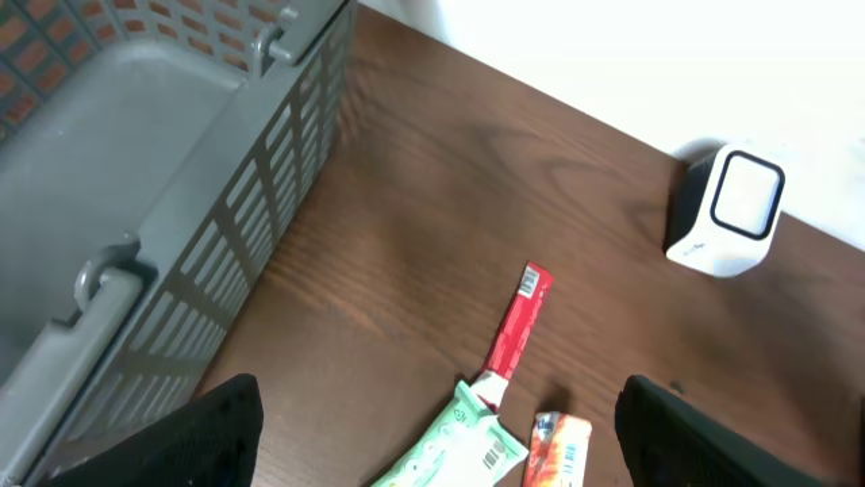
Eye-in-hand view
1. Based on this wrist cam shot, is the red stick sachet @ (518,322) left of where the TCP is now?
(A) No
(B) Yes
A
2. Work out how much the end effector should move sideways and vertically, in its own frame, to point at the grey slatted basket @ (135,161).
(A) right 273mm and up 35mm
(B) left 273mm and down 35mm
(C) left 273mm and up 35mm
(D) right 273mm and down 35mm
B
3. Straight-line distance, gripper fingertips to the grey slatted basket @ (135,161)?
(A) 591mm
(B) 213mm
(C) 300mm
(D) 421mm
D
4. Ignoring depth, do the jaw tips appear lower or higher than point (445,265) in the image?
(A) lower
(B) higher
A
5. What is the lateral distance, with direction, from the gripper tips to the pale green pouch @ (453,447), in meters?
Right 0.015m.
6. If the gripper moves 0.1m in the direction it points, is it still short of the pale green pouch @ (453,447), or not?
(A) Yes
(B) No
A
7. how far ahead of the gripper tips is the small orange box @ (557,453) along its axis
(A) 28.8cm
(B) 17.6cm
B
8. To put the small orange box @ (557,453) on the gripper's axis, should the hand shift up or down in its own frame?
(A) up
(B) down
B
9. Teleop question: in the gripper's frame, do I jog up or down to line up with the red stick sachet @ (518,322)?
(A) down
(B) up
A
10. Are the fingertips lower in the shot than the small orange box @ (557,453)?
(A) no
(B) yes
A
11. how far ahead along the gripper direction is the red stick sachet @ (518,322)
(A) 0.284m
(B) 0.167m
A
